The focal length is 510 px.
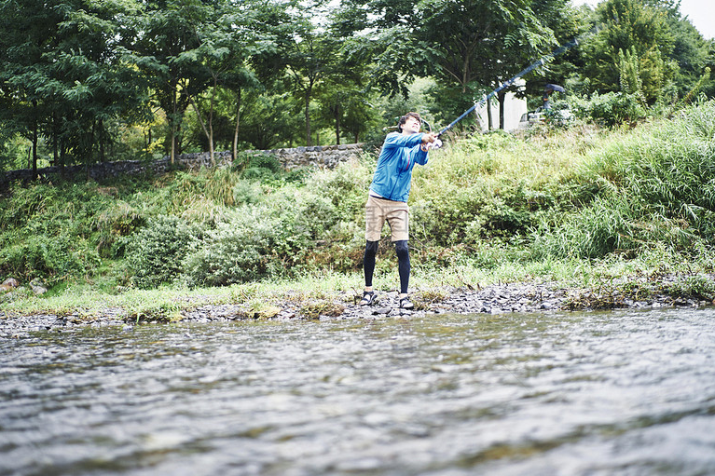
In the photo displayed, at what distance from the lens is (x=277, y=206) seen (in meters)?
11.5

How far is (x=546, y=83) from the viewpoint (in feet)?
75.3

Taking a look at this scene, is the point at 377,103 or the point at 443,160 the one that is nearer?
the point at 443,160

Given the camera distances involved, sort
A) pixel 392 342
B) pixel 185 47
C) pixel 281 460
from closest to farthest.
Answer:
pixel 281 460 → pixel 392 342 → pixel 185 47

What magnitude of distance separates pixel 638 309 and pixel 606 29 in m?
21.7

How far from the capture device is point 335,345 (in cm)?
332

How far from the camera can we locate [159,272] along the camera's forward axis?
1066 centimetres

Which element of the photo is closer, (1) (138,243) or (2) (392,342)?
(2) (392,342)

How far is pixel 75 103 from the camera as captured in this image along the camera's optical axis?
16868 mm

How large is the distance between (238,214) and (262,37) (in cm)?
885

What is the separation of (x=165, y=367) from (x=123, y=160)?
18823 millimetres

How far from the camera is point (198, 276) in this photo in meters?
9.43

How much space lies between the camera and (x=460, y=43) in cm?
1805

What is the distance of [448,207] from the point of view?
9502 millimetres

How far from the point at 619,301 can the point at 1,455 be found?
4729 millimetres

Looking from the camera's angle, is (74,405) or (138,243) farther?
(138,243)

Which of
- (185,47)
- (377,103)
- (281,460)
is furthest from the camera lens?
(377,103)

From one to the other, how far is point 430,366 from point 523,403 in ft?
2.48

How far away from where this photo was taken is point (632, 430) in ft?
4.96

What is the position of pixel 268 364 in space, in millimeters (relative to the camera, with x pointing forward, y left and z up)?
(2754, 475, -673)

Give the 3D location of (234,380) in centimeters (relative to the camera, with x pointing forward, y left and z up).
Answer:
(241, 57, -66)

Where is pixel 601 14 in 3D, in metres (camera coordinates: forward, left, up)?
(24.11, -11.65, 10.66)

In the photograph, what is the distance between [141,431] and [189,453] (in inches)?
12.1
